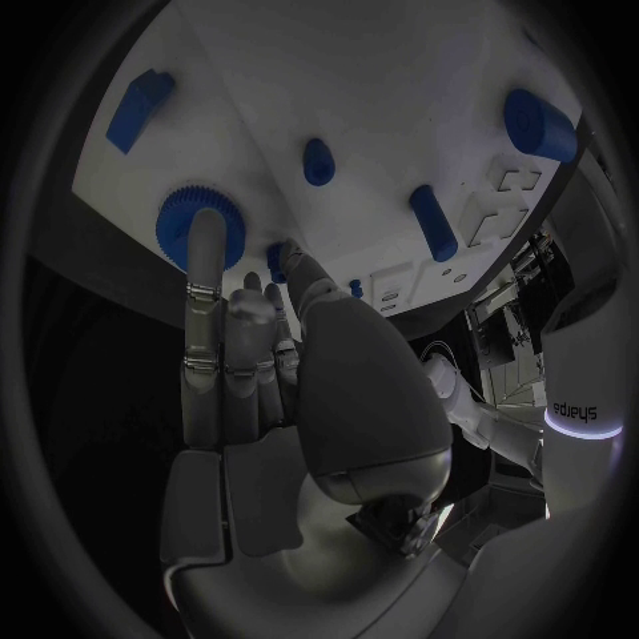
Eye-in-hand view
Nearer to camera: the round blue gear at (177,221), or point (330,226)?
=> The round blue gear at (177,221) is nearer.
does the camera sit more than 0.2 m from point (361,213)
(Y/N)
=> N.
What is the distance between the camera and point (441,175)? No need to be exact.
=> Maybe 8 cm.
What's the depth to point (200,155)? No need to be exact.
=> About 7 cm.
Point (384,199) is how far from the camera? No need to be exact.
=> About 10 cm.
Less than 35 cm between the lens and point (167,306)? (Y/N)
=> Y.
